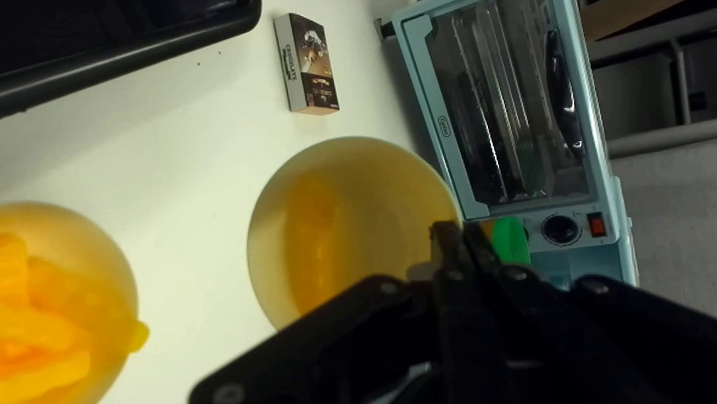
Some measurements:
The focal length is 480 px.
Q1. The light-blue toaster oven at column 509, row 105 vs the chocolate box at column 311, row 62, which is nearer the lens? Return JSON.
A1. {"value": "chocolate box"}

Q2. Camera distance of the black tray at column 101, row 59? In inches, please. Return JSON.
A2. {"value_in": 9.0}

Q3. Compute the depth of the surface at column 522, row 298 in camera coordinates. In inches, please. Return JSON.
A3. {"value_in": 4.5}

